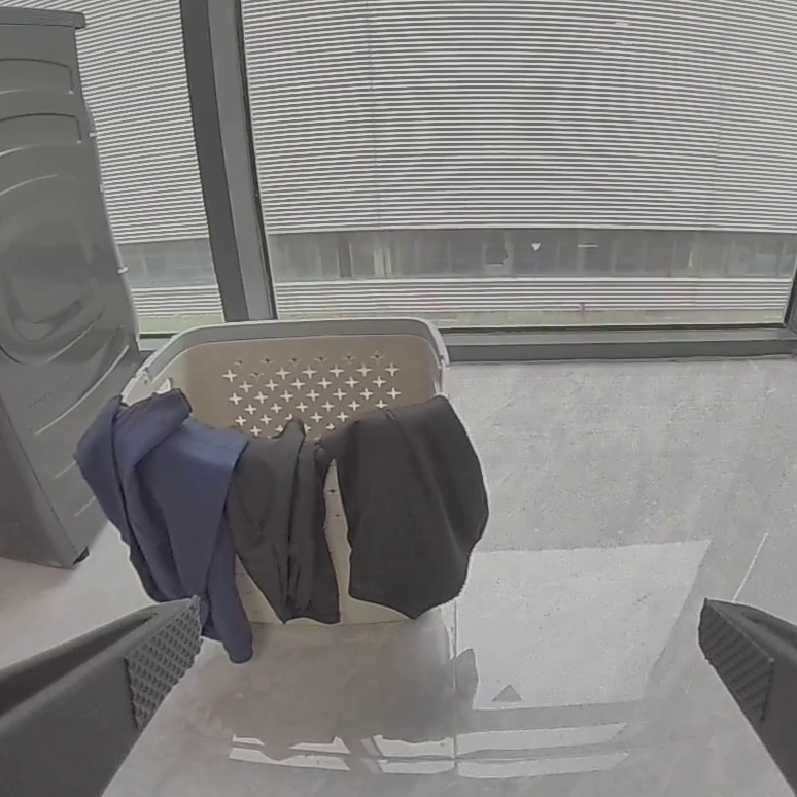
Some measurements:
### If the picture stays fixed, which way must the frame move to put the blue garment at pixel (157, 468) in the centre, right or left?
left

### In a left-right mirrored copy of this photo, which side shows the blue garment at pixel (157, 468), left or right?
right

